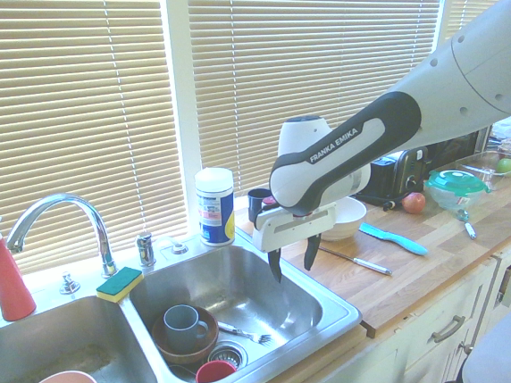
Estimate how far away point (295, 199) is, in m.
0.533
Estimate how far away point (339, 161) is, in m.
0.469
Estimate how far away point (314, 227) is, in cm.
74.2
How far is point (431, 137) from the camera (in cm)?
41.2
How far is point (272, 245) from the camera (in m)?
0.699
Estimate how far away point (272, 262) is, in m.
0.750
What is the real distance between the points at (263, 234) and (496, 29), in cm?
45.2
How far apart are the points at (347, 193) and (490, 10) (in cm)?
29.4
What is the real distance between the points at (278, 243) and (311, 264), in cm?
13.8
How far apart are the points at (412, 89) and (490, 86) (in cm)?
7.2
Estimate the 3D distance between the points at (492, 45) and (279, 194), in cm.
30.8
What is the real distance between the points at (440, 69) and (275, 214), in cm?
37.1
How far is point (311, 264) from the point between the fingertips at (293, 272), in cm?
4.5
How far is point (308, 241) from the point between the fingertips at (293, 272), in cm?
7.9
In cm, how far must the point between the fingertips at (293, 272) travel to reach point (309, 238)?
8.6
